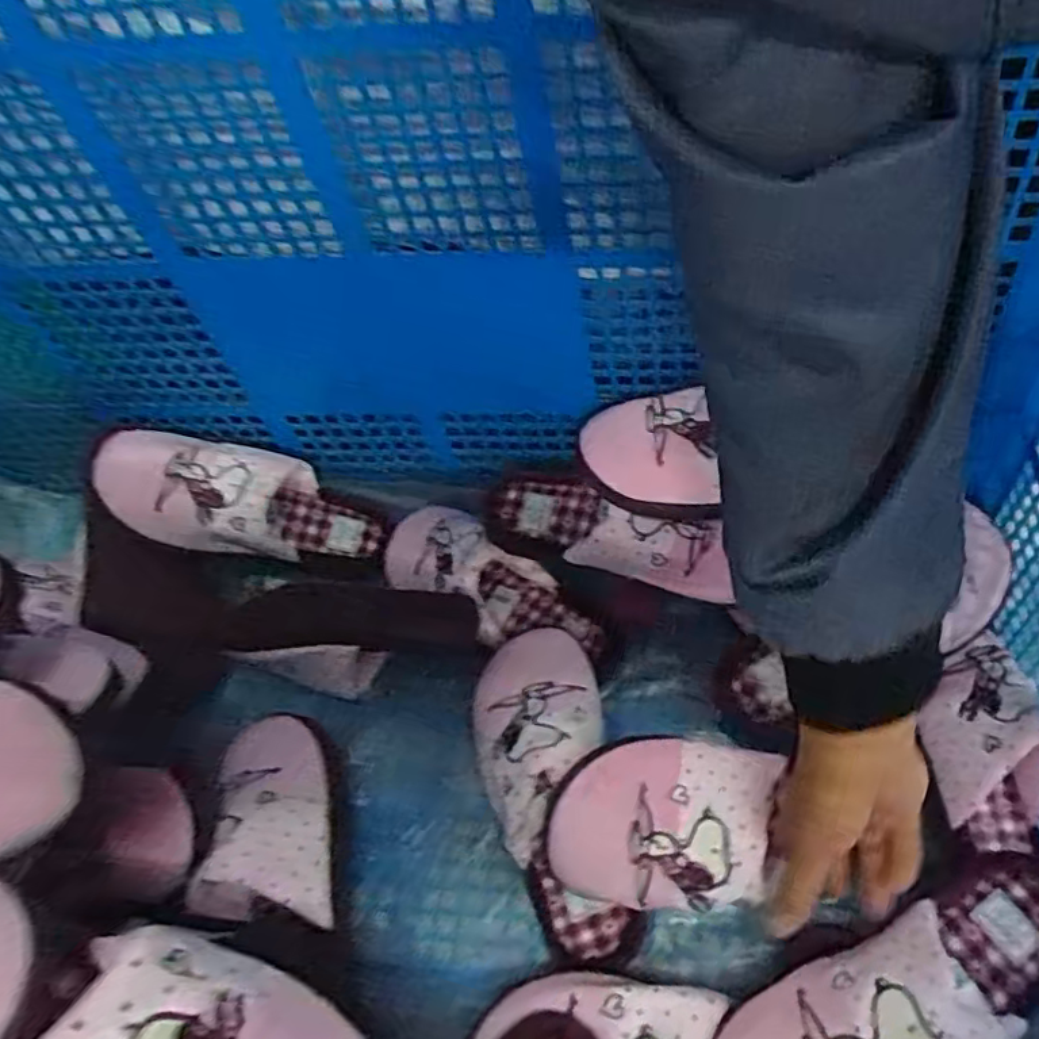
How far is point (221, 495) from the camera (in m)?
0.640
